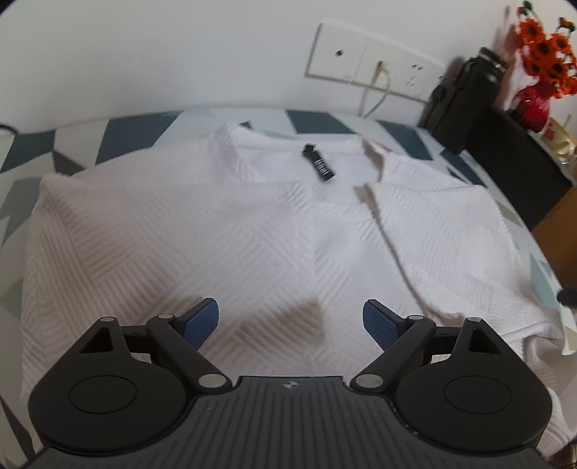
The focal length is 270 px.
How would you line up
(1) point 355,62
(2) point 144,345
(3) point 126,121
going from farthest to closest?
1. (1) point 355,62
2. (3) point 126,121
3. (2) point 144,345

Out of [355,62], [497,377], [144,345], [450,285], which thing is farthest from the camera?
[355,62]

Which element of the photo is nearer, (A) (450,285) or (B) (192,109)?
(A) (450,285)

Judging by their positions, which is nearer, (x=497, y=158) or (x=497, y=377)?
(x=497, y=377)

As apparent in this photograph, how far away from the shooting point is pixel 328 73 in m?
0.376

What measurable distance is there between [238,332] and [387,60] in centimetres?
47.9

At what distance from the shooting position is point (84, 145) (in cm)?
25.9

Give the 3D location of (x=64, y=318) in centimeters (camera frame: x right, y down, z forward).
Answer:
(-15.6, 5.4, 13.3)

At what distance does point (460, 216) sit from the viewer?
0.328 m

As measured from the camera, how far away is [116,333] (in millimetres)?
79

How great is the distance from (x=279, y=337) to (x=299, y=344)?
0.047 feet

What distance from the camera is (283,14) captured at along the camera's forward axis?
27.9 centimetres

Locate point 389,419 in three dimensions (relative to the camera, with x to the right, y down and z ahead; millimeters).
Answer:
(22, 39, 47)

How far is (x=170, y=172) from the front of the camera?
0.234 meters

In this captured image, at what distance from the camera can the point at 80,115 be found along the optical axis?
0.278 metres

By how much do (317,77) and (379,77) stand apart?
123 millimetres

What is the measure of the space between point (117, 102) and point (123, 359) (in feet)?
1.267

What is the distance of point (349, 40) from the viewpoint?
0.332 meters

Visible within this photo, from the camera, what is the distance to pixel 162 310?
0.161 meters

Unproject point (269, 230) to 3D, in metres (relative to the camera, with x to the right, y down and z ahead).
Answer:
(-0.016, -0.008, 0.225)

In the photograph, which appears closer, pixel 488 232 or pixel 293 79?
pixel 488 232

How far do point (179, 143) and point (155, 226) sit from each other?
116mm

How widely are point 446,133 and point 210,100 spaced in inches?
18.50
